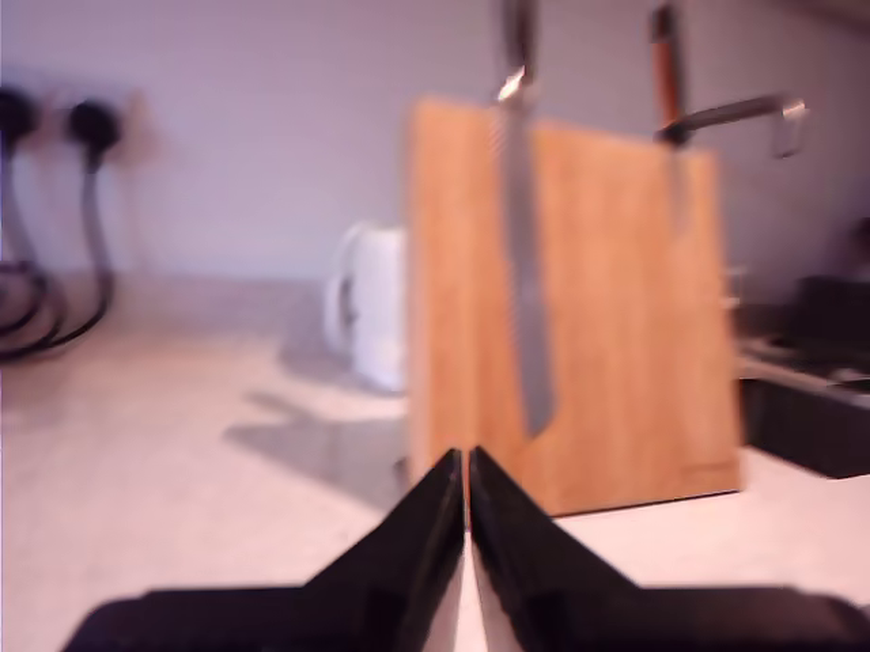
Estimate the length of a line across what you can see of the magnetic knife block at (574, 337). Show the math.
Actual span: about 26.7 cm
Opposite edges: (574, 127), (574, 512)
Apparent span = 512 - 127 = 385 px
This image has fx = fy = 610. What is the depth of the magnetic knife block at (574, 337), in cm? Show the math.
Depth = focal length * actual span / apparent span = 610 * 26.7 / 385 = 42.3 cm
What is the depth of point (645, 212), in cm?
45.8
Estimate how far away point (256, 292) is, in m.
0.782
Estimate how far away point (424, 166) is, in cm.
38.6
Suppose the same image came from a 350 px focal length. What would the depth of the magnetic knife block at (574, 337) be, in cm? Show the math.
Depth = focal length * actual span / apparent span = 350 * 26.7 / 385 = 24.3 cm
